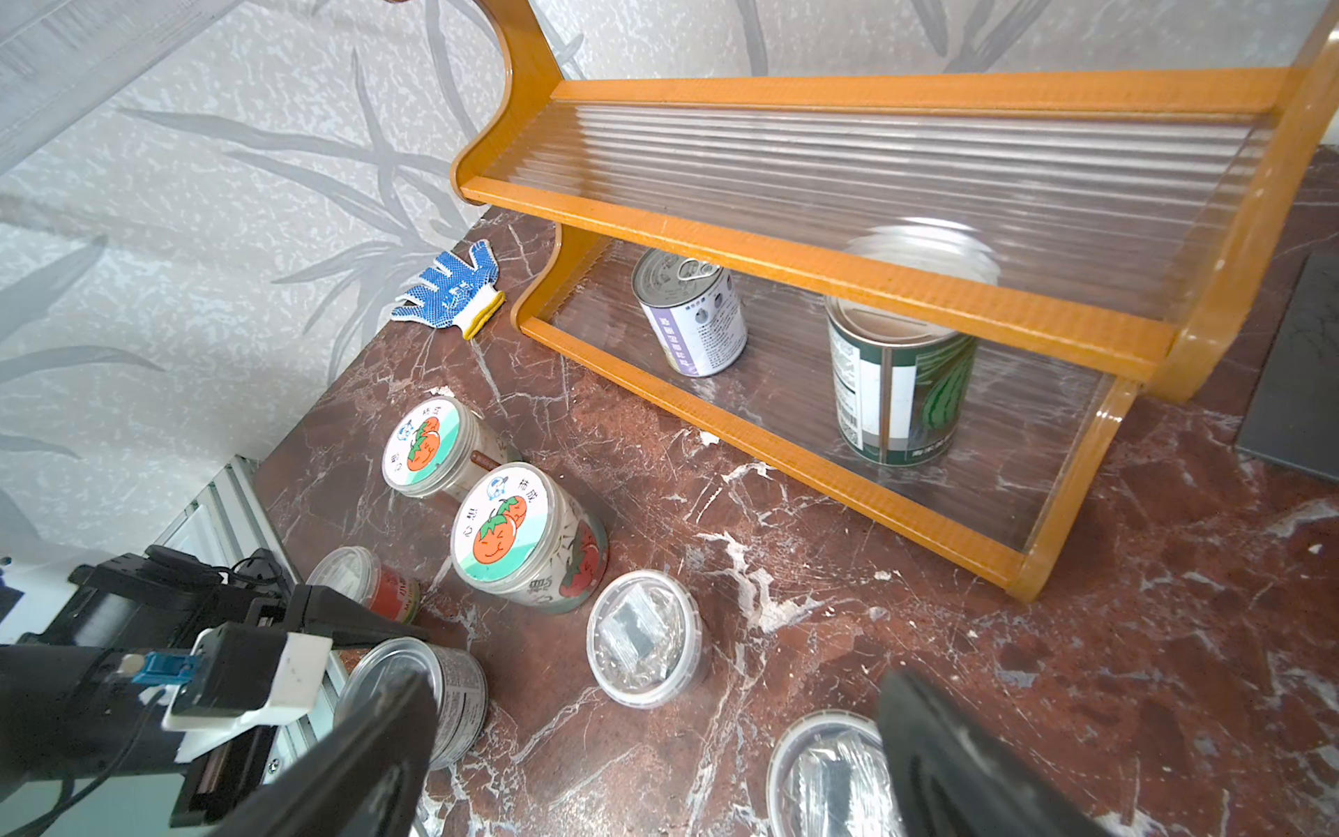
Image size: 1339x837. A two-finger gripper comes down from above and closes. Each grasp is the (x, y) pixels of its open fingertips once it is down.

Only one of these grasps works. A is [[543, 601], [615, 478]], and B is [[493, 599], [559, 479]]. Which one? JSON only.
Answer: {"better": "B", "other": "slips"}

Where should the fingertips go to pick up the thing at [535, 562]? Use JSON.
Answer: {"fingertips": [[492, 598], [558, 478]]}

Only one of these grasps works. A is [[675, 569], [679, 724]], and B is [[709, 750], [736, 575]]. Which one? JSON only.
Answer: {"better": "A", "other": "slips"}

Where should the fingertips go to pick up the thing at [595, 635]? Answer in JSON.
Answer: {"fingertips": [[634, 726], [682, 568]]}

